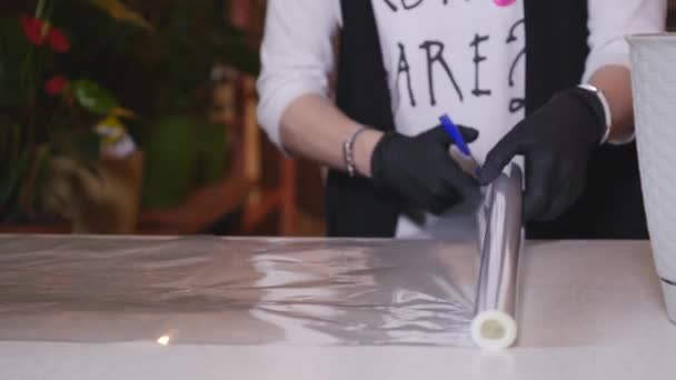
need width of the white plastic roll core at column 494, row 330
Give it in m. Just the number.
0.051
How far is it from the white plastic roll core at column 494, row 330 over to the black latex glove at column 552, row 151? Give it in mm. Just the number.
506
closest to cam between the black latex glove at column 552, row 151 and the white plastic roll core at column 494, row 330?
white plastic roll core
